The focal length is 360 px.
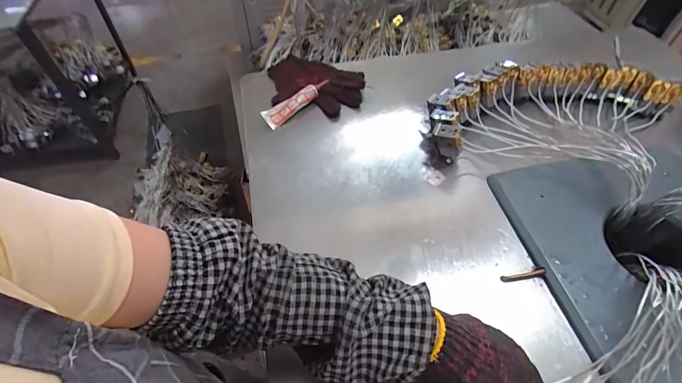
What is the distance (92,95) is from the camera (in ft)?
5.597

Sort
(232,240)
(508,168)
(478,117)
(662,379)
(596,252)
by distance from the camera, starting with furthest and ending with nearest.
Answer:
(478,117)
(508,168)
(596,252)
(662,379)
(232,240)

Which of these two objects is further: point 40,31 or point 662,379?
point 40,31

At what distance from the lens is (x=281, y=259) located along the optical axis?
316 mm

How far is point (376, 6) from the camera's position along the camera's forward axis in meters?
1.086

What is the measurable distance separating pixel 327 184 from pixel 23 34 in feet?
4.736

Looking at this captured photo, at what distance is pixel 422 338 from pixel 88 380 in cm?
22.7

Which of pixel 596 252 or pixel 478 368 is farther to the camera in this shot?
pixel 596 252

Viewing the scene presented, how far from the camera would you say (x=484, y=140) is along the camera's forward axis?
58.9cm

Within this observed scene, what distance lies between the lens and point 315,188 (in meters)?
0.552

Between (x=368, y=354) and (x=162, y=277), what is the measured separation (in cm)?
18.0

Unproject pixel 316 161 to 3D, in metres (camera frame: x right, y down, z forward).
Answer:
(-0.040, -0.049, 0.574)

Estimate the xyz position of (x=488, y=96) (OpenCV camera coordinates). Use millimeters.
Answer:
(259, -167, 630)

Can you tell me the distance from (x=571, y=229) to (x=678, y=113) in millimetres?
427

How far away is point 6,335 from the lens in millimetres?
157

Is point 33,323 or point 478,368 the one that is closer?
point 33,323

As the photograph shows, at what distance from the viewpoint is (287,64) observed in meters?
0.702

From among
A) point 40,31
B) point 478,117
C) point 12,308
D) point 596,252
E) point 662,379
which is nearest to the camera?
point 12,308

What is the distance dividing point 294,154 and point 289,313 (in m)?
0.341

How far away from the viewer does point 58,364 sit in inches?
6.72

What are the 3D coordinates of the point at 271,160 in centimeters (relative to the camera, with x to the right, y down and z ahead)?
(-11.7, -5.3, 58.8)

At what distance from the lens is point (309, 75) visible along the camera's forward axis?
675 millimetres
